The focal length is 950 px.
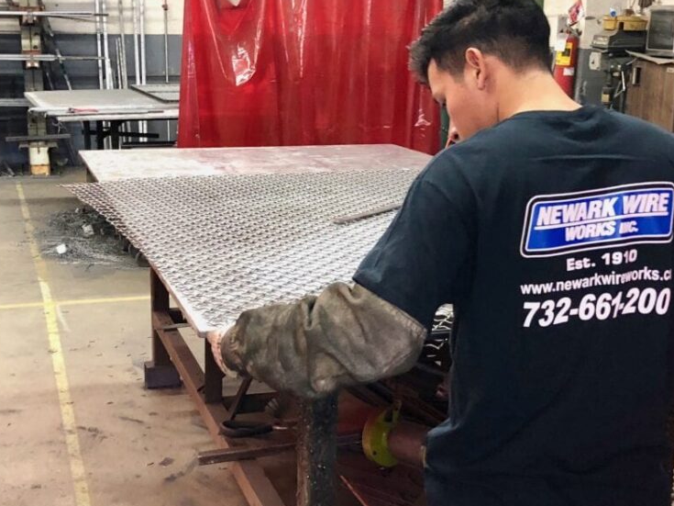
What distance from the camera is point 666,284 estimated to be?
1415 millimetres

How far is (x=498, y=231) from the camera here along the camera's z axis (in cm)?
131

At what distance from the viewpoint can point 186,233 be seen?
255 centimetres

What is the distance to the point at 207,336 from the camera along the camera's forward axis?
5.41 ft

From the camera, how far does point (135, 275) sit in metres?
5.57

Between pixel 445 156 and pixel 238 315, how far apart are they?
529mm

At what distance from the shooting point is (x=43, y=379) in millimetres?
3883

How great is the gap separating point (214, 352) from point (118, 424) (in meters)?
2.07

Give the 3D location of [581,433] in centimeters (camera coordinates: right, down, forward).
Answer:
(35, 26, 138)

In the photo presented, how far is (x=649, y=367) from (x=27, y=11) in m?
8.72

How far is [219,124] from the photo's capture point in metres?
5.32

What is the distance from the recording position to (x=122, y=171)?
372 centimetres

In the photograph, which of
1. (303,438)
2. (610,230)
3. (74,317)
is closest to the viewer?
(610,230)

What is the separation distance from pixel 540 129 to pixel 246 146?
4.01m

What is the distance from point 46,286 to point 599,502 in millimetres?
4373

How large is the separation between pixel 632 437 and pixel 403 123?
433 centimetres

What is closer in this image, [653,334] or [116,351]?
[653,334]

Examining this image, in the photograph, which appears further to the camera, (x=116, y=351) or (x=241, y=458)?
(x=116, y=351)

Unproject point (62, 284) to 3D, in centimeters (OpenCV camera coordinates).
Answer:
(-156, 18, 535)

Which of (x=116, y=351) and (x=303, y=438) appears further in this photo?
(x=116, y=351)

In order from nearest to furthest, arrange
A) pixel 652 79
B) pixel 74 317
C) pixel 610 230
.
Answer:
pixel 610 230 → pixel 74 317 → pixel 652 79

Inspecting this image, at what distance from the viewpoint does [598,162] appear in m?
1.34

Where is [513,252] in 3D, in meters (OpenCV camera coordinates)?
(0.24, 0.00, 1.32)
